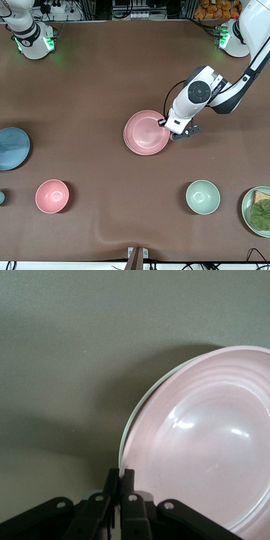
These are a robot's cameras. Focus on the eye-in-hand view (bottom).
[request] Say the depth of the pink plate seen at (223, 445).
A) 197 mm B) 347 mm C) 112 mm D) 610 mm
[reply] A) 197 mm
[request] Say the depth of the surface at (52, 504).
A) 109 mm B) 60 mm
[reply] A) 109 mm
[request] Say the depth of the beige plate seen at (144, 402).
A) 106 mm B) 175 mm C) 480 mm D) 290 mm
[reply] B) 175 mm
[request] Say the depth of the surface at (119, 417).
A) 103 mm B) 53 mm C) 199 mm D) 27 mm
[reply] C) 199 mm
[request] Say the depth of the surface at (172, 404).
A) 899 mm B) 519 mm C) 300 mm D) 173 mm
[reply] D) 173 mm
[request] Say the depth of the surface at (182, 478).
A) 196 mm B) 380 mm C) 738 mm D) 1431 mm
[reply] A) 196 mm
